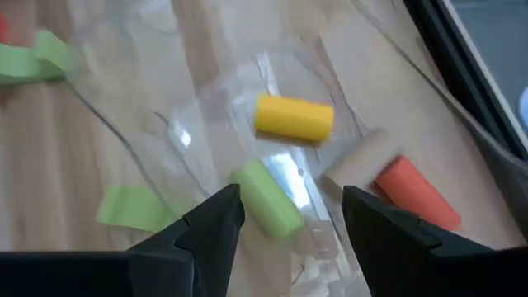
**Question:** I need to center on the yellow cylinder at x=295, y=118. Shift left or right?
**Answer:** Right.

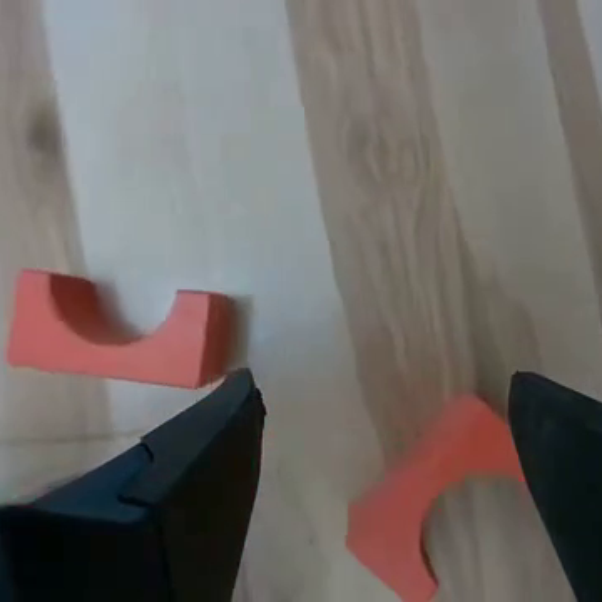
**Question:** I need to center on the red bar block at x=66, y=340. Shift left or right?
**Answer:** Left.

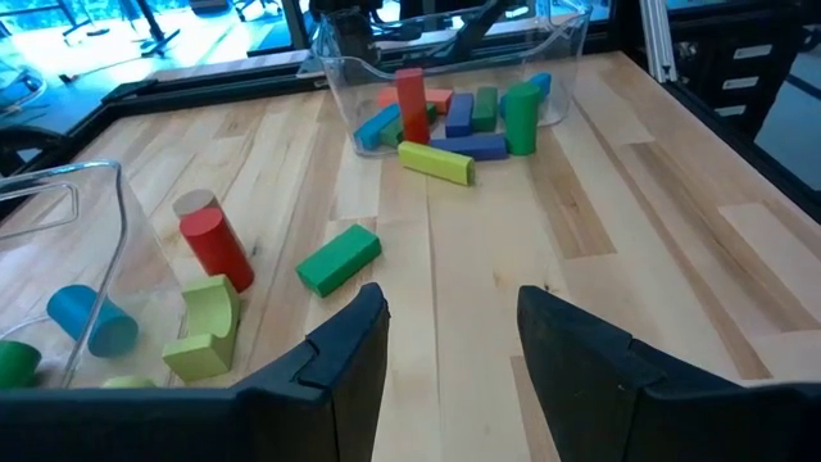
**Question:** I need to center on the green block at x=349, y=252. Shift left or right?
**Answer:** Left.

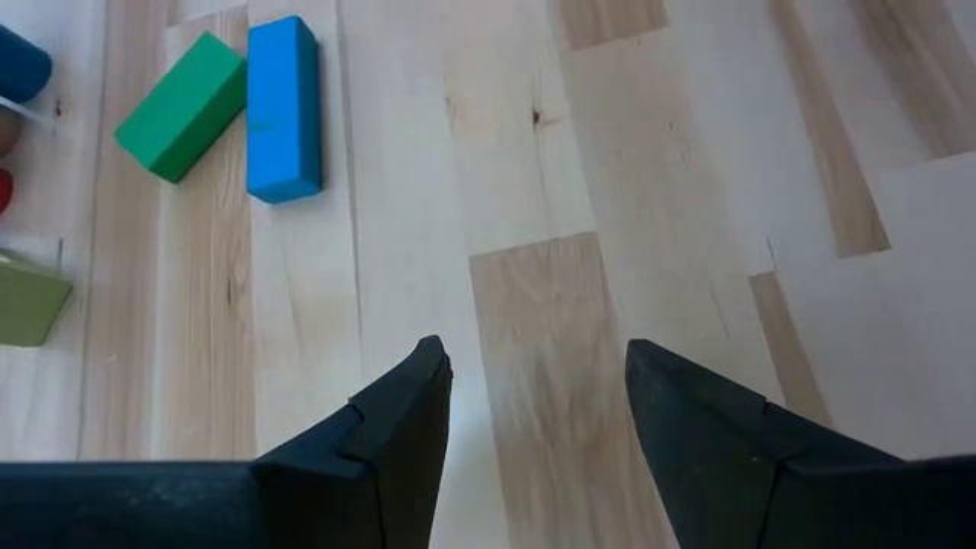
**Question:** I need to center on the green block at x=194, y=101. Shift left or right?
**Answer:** Left.

